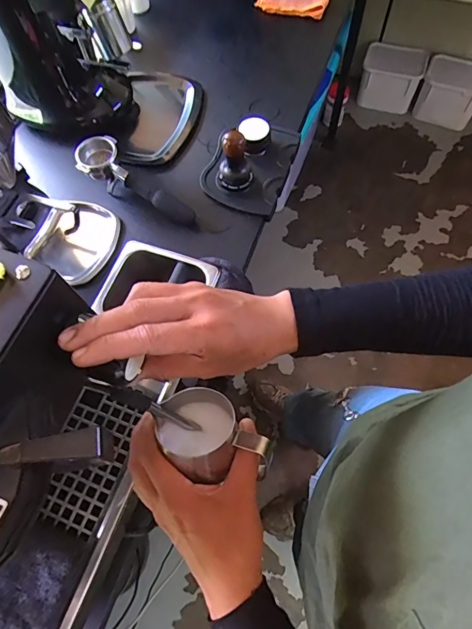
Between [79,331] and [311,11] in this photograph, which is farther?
[311,11]

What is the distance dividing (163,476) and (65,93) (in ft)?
2.441

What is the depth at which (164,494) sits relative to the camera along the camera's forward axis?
1.092 feet

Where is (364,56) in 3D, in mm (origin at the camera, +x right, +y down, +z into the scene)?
(607, -1214, 1896)

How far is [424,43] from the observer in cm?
183.2

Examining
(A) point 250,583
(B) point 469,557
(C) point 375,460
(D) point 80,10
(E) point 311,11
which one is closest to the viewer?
(B) point 469,557

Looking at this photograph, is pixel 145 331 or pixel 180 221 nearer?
pixel 145 331

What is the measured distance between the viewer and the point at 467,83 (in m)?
1.864

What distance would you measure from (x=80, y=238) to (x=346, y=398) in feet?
1.900

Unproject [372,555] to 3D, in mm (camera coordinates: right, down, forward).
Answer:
(110, 194, 324)

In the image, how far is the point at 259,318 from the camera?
1.053 ft

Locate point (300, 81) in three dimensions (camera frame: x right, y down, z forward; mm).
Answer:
(135, -486, 841)

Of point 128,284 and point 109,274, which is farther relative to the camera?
point 128,284

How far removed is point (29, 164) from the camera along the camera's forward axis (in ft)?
2.600

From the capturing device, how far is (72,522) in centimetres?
45.8

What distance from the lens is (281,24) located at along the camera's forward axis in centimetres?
89.5

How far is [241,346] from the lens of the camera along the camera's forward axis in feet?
0.992

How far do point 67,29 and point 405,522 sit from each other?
79.1cm

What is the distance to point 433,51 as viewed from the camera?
1.864 meters

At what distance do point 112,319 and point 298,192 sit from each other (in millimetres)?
1735

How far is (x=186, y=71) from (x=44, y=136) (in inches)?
12.92

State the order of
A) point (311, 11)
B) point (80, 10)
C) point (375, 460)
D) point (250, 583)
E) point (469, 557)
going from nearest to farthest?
point (469, 557), point (250, 583), point (375, 460), point (80, 10), point (311, 11)

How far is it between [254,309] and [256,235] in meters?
0.401
